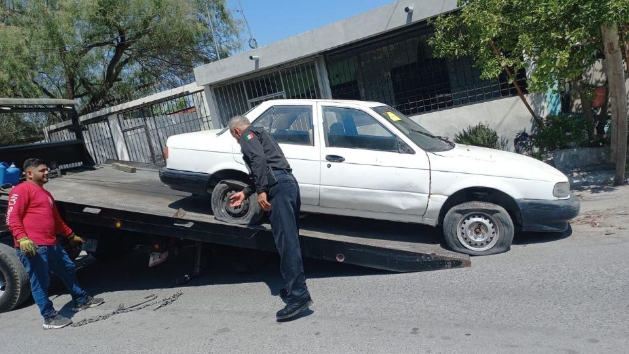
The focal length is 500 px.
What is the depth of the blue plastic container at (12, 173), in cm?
639.8
